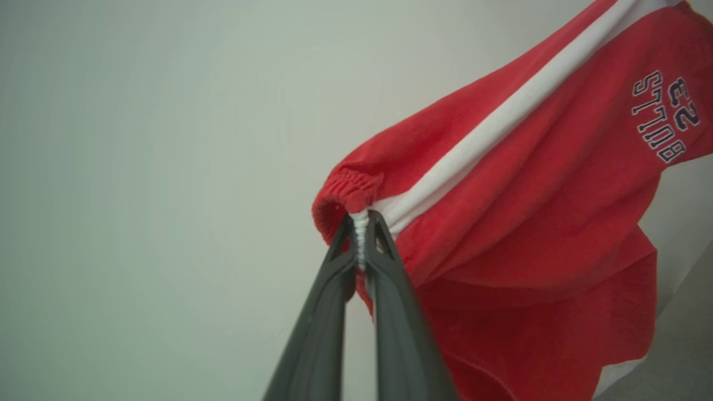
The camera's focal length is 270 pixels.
The spot at pixel 167,247 appears at a camera distance of 31 cm.
